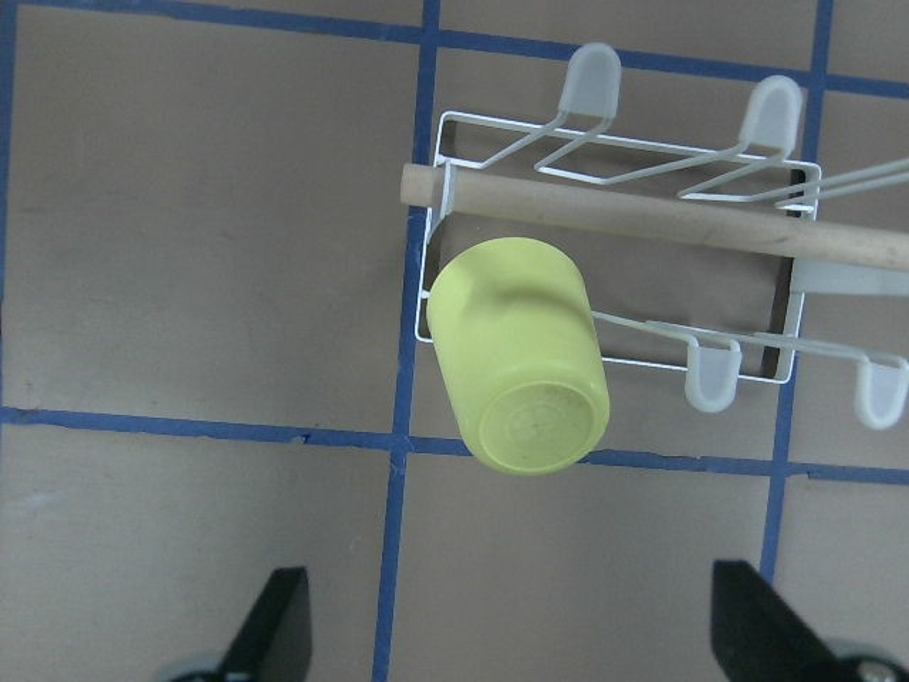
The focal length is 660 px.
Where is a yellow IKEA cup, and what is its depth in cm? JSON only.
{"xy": [513, 330], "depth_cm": 24.9}
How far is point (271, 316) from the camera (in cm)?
38.8
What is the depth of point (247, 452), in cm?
39.4
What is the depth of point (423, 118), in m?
0.385
